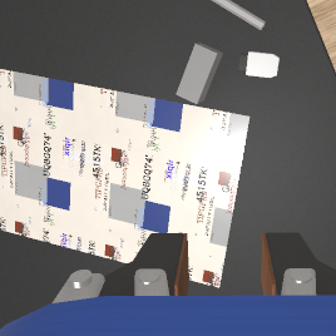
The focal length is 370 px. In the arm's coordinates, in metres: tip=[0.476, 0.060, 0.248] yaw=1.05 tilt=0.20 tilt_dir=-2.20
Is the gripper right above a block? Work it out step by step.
Block: pixel (198, 73)
Spot straight below the gripper: (277, 106)
Offset right in the image ≈ -0.074 m
Offset up in the image ≈ 0.034 m
Image right, in the arm's axes = (cos(yaw), sin(yaw)) = (cos(1.05), sin(1.05)) = (0.498, 0.867)
Image up, in the arm's axes = (-sin(yaw), cos(yaw)) = (-0.867, 0.498)
Move = offset right × image right + offset up × image up = -0.074 × (0.498, 0.867) + 0.034 × (-0.867, 0.498) = (-0.066, -0.047) m
Target = tip + move = (0.476, 0.060) + (-0.066, -0.047) = (0.410, 0.013) m
Length of the move = √((-0.066)² + (-0.047)²) = 0.081 m
Lined up (within 0.02 m)? 0.081 ≥ 0.02, so no
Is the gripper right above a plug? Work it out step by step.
Plug: pixel (258, 64)
Spot straight below the gripper: (277, 106)
Offset right in the image ≈ -0.018 m
Offset up in the image ≈ 0.042 m
Image right, in the arm's axes = (cos(yaw), sin(yaw)) = (cos(1.05), sin(1.05)) = (0.498, 0.867)
Image up, in the arm's axes = (-sin(yaw), cos(yaw)) = (-0.867, 0.498)
Move = offset right × image right + offset up × image up = -0.018 × (0.498, 0.867) + 0.042 × (-0.867, 0.498) = (-0.045, 0.005) m
Target = tip + move = (0.476, 0.060) + (-0.045, 0.005) = (0.431, 0.065) m
Length of the move = √((-0.045)² + 0.005²) = 0.045 m
Lined up (within 0.02 m)? 0.045 ≥ 0.02, so no
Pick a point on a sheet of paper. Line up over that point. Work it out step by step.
Sheet of paper: pixel (115, 169)
Spot straight below the gripper: (277, 106)
Offset right in the image ≈ -0.181 m
Offset up in the image ≈ -0.078 m
Image right, in the arm's axes = (cos(yaw), sin(yaw)) = (cos(1.05), sin(1.05)) = (0.498, 0.867)
Image up, in the arm's axes = (-sin(yaw), cos(yaw)) = (-0.867, 0.498)
Move = offset right × image right + offset up × image up = -0.181 × (0.498, 0.867) + (-0.078) × (-0.867, 0.498) = (-0.023, -0.196) m
Target = tip + move = (0.476, 0.060) + (-0.023, -0.196) = (0.453, -0.136) m
Length of the move = √((-0.023)² + (-0.196)²) = 0.197 m
Lined up already (within 0.02 m)? 0.197 ≥ 0.02, so no
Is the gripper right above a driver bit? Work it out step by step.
Driver bit: pixel (236, 9)
Spot straight below the gripper: (277, 106)
Offset right in the image ≈ -0.041 m
Offset up in the image ≈ 0.092 m
Image right, in the arm's axes = (cos(yaw), sin(yaw)) = (cos(1.05), sin(1.05)) = (0.498, 0.867)
Image up, in the arm's axes = (-sin(yaw), cos(yaw)) = (-0.867, 0.498)
Move = offset right × image right + offset up × image up = -0.041 × (0.498, 0.867) + 0.092 × (-0.867, 0.498) = (-0.100, 0.010) m
Target = tip + move = (0.476, 0.060) + (-0.100, 0.010) = (0.376, 0.070) m
Length of the move = √((-0.100)² + 0.010²) = 0.100 m
Lined up (within 0.02 m)? 0.100 ≥ 0.02, so no
